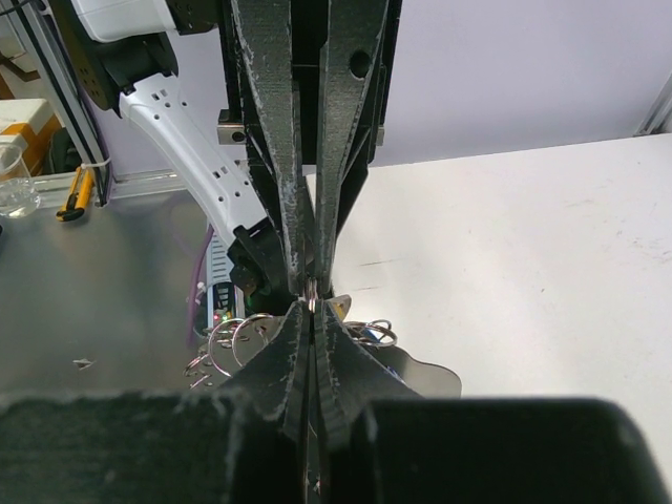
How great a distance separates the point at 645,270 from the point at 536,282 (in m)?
0.157

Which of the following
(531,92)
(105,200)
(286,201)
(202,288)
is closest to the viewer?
(286,201)

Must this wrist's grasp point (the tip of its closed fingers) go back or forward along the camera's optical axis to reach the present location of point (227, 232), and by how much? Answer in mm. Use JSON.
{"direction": "forward", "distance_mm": 332}

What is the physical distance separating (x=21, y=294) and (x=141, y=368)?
0.734 feet

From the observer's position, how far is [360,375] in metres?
0.086

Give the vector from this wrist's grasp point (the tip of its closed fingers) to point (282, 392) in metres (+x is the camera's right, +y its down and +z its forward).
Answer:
(-0.001, 0.005, -0.073)

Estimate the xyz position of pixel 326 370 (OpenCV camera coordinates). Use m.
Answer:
(-0.002, 0.023, 0.088)

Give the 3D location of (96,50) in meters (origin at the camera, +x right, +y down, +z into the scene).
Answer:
(-0.235, -0.197, 0.431)

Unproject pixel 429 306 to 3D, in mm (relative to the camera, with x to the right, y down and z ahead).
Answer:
(120, 70, 588)

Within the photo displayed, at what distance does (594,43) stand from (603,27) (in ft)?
0.080

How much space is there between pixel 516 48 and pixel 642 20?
20.7cm

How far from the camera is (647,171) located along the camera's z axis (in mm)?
775

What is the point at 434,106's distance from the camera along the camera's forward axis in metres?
0.777

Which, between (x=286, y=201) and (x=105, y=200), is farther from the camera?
(x=105, y=200)

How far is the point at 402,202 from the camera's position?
0.720 metres

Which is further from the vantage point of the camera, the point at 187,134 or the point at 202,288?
the point at 202,288

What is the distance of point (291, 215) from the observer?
6.43 inches

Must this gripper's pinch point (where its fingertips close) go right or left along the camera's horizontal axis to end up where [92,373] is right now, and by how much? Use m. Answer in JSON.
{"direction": "left", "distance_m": 0.280}

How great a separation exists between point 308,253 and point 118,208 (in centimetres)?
64.2

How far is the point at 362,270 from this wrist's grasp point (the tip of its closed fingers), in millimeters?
479

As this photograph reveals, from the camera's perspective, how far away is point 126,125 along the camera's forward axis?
69.9cm

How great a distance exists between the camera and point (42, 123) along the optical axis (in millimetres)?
1141

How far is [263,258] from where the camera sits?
0.490m

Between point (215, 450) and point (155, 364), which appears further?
point (155, 364)

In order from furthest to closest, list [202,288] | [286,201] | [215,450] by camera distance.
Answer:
[202,288], [286,201], [215,450]

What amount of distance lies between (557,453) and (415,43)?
0.743 meters

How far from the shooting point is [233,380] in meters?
0.084
